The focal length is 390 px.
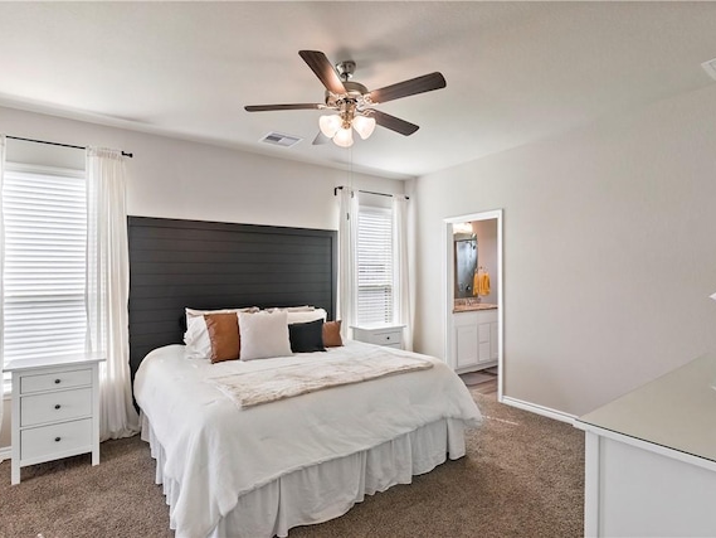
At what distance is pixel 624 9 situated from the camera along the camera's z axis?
1.98 metres

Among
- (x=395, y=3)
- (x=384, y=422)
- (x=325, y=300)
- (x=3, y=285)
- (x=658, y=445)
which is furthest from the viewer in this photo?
(x=325, y=300)

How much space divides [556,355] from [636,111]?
2212mm

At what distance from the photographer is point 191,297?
12.3ft

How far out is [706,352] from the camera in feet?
9.31

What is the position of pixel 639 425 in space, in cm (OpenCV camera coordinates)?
(89, 49, 124)

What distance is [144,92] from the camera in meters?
2.85

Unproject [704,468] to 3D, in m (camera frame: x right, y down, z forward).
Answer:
(0.91, 0.53, 1.04)

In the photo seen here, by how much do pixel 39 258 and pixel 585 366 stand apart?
4.71 m

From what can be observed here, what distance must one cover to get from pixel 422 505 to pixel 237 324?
6.26 ft

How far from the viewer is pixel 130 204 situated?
11.6 ft

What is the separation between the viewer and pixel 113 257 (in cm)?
333

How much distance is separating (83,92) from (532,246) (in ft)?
13.3

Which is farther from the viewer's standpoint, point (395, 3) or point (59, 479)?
point (59, 479)

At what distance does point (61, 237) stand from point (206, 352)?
5.00ft

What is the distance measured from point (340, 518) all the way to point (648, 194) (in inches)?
129

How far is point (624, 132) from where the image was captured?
3273 mm

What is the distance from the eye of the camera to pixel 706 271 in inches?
112

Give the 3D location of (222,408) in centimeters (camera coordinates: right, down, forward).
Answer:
(-70, 72, 202)

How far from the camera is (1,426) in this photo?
9.81 ft

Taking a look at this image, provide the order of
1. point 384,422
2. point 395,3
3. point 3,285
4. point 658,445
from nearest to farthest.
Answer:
point 658,445 → point 395,3 → point 384,422 → point 3,285

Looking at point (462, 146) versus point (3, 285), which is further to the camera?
point (462, 146)

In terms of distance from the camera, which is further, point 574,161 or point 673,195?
point 574,161
